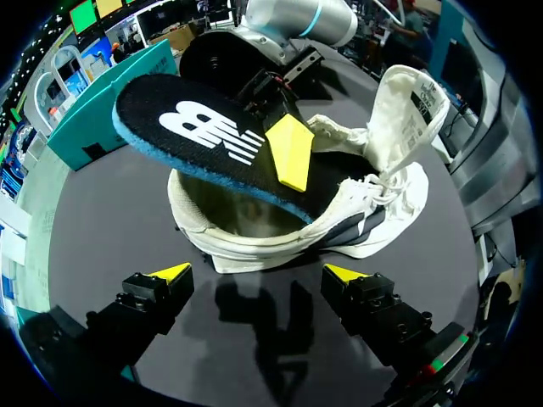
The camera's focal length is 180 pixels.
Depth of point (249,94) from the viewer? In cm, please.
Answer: 13.7 centimetres
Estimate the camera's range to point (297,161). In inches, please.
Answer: 3.7 inches
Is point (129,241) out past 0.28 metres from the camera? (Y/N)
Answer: N
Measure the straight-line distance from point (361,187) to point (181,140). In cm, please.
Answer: 9.7 centimetres
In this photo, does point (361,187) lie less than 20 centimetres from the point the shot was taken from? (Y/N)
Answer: Y
